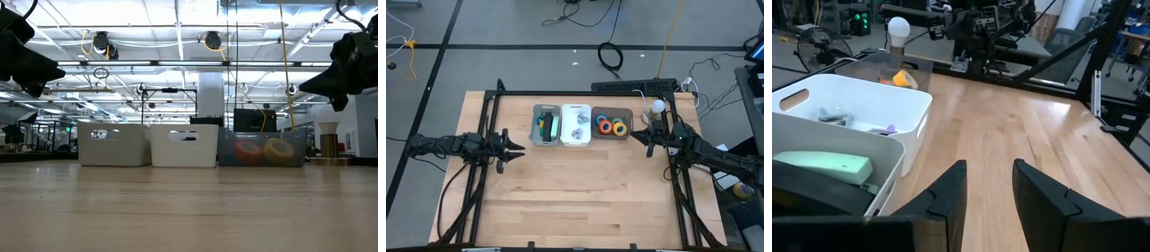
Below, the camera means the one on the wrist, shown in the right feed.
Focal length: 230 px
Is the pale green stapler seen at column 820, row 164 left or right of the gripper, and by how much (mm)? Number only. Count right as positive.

-164

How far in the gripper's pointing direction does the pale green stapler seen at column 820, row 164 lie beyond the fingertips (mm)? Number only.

113

